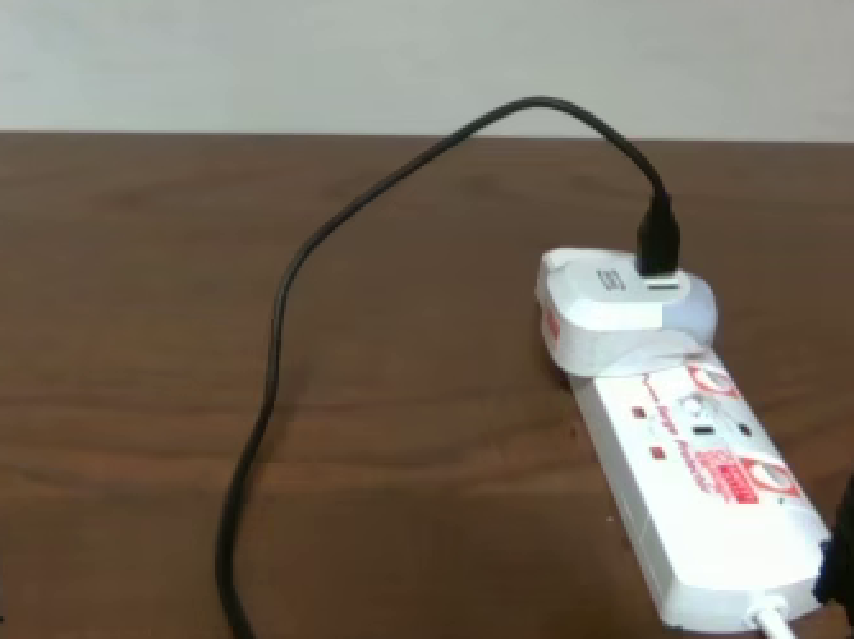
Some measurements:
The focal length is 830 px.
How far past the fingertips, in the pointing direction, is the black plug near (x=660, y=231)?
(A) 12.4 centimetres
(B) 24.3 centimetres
B
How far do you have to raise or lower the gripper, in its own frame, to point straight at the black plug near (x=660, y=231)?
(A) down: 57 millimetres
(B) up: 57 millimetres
A
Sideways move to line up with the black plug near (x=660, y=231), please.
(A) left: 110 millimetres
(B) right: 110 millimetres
B
